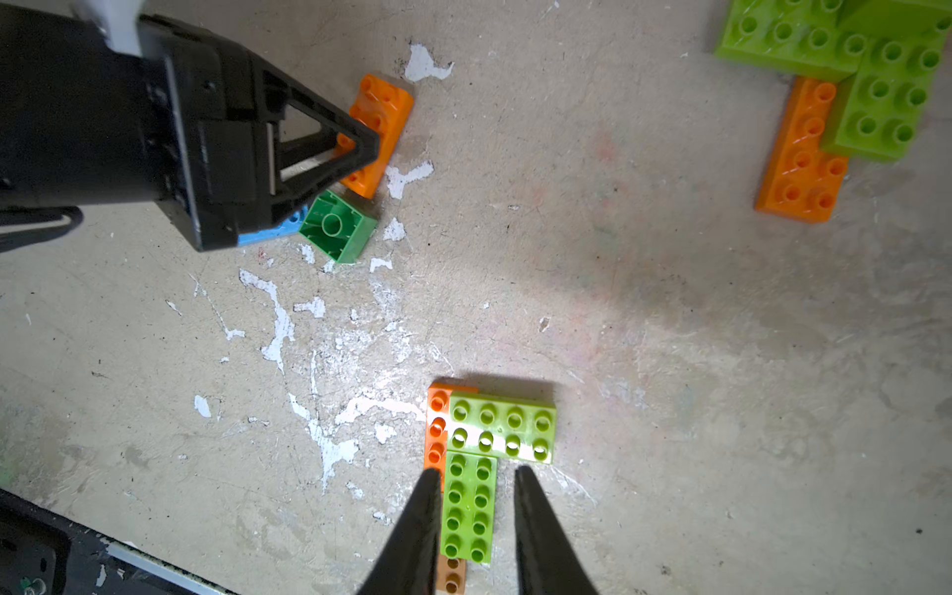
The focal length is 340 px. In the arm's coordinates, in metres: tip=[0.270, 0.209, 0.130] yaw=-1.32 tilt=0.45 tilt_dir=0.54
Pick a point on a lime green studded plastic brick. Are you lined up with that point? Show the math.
Lime green studded plastic brick: at (467, 492)
Going straight down, the gripper lands at: (502, 374)
Gap right in the picture ≈ -0.020 m
Gap up in the picture ≈ -0.065 m
Picture right, in the arm's axes = (cos(yaw), sin(yaw)) = (cos(-1.32), sin(-1.32)) = (0.248, -0.969)
Picture up, in the arm's axes = (-sin(yaw), cos(yaw)) = (0.969, 0.248)
Move = gap right · picture right + gap up · picture up = -0.020 · (0.248, -0.969) + (-0.065) · (0.969, 0.248) = (-0.068, 0.003) m
Goal = tip + move = (0.270, 0.209) + (-0.068, 0.003) = (0.202, 0.212) m
Distance to move = √((-0.068)² + 0.003²) = 0.068 m
Lined up (within 0.02 m)? 0.068 ≥ 0.02, so no
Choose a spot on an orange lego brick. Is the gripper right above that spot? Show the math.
Orange lego brick: at (804, 172)
Going straight down, the gripper lands at: (502, 374)
Gap right in the picture ≈ 0.159 m
Gap up in the picture ≈ 0.109 m
Picture right, in the arm's axes = (cos(yaw), sin(yaw)) = (cos(-1.32), sin(-1.32)) = (0.248, -0.969)
Picture up, in the arm's axes = (-sin(yaw), cos(yaw)) = (0.969, 0.248)
Move = gap right · picture right + gap up · picture up = 0.159 · (0.248, -0.969) + 0.109 · (0.969, 0.248) = (0.145, -0.127) m
Goal = tip + move = (0.270, 0.209) + (0.145, -0.127) = (0.415, 0.082) m
Distance to move = √(0.145² + (-0.127)²) = 0.193 m
Lined up (within 0.02 m)? 0.193 ≥ 0.02, so no
